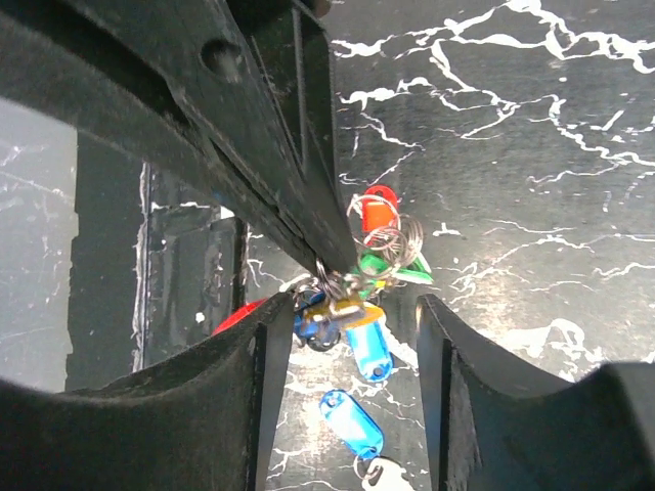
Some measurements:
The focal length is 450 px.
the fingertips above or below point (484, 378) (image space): above
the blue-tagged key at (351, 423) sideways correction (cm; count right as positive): -0.7
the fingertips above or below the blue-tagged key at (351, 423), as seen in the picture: above
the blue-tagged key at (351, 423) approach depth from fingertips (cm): 1.2
